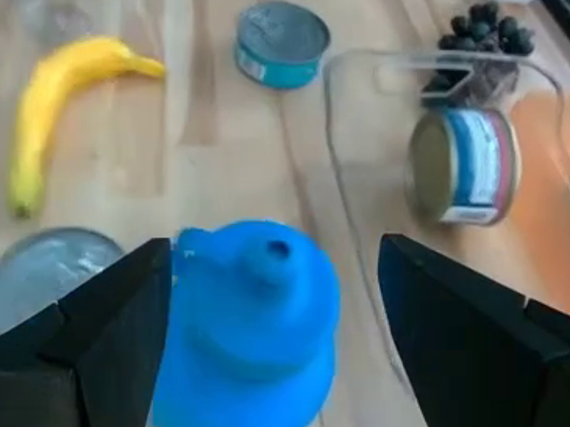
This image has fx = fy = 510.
Sweeping your eyes left to right across the picture, which one do you see second, the banana at pixel x=92, y=58 or the tin can at pixel x=283, y=35?
=> the tin can
Which edge should a side-to-side scan start from, left or right, if the tin can at pixel x=283, y=35 is meant to come ahead of the banana at pixel x=92, y=58?
=> right
